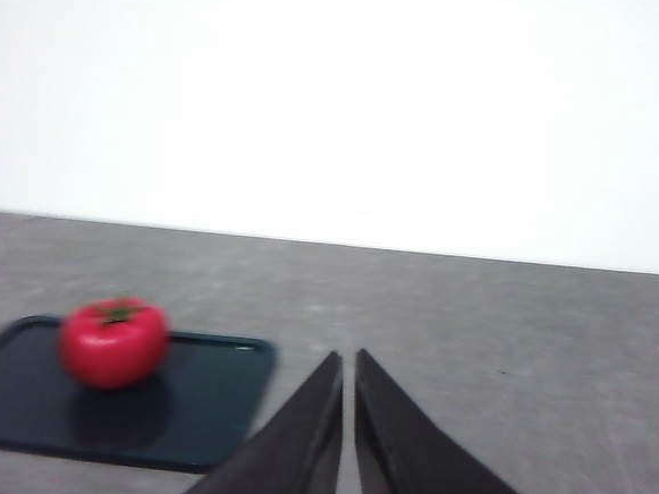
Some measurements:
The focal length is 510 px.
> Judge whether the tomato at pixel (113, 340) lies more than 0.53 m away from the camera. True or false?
False.
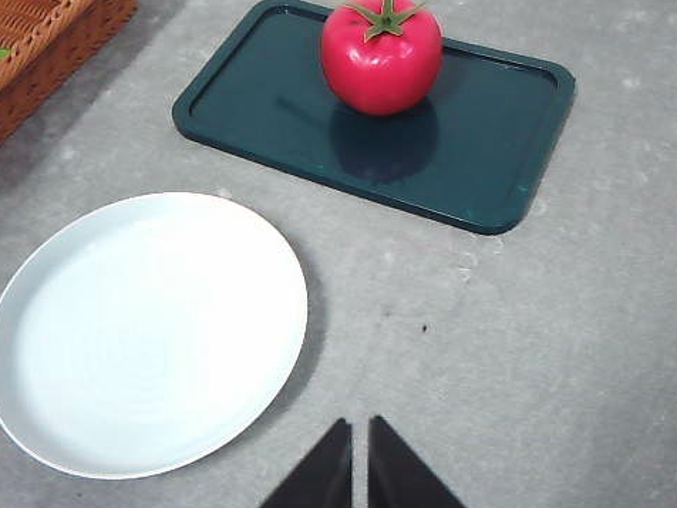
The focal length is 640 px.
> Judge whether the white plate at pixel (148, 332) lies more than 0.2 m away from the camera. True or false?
True.
